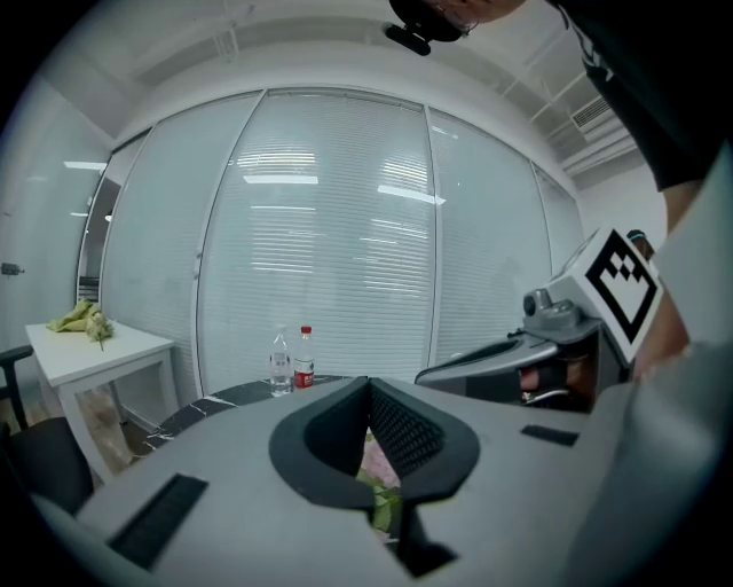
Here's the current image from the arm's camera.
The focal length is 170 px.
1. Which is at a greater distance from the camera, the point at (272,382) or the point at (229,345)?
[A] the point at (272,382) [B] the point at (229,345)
B
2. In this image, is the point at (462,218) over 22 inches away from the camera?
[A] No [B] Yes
B
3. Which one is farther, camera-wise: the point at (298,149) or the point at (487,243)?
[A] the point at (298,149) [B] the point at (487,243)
B
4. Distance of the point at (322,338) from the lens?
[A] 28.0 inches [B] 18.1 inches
A
